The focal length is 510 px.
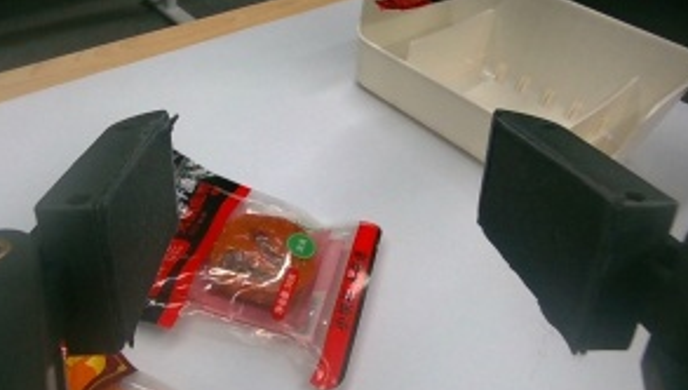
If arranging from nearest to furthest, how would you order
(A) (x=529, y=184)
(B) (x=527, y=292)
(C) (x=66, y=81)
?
(A) (x=529, y=184) → (B) (x=527, y=292) → (C) (x=66, y=81)

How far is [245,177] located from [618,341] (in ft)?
0.967

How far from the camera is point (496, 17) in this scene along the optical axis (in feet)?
1.557

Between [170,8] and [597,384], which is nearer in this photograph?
[597,384]

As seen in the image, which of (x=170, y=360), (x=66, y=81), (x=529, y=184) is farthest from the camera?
(x=66, y=81)

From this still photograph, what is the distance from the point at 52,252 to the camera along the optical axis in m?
0.070

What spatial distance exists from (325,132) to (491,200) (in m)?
0.309

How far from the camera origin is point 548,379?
28.5cm

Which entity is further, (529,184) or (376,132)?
(376,132)

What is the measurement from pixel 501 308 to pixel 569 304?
0.237m

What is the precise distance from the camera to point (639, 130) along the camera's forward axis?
350mm

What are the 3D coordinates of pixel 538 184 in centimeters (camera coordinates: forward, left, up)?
(9.2, -3.4, 0.2)

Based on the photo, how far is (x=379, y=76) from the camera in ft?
1.413

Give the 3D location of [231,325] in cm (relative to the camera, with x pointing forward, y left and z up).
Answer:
(26.8, 6.0, -6.8)

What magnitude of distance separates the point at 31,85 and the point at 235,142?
0.615ft

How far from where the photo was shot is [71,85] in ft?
1.307

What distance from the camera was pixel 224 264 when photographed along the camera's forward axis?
10.90 inches

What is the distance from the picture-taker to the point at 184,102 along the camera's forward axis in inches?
16.01

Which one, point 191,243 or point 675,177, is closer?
point 191,243

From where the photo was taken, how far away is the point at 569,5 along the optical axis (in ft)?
1.418

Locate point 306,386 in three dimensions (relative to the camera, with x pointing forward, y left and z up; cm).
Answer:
(25.7, 1.9, -9.5)

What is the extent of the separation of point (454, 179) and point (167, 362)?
240 mm

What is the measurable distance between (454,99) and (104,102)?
27.4 centimetres
